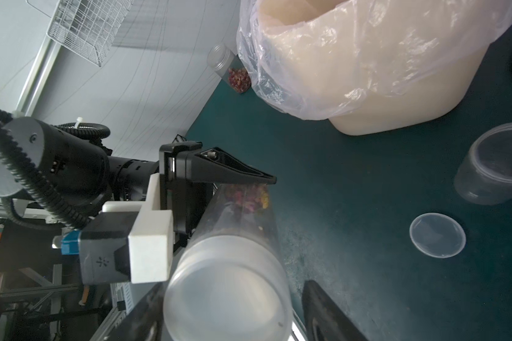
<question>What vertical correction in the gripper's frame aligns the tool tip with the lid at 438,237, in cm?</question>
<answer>10.8 cm down</answer>
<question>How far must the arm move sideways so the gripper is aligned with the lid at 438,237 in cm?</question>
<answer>28.1 cm to the right</answer>
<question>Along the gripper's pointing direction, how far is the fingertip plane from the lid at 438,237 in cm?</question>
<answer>15.8 cm</answer>
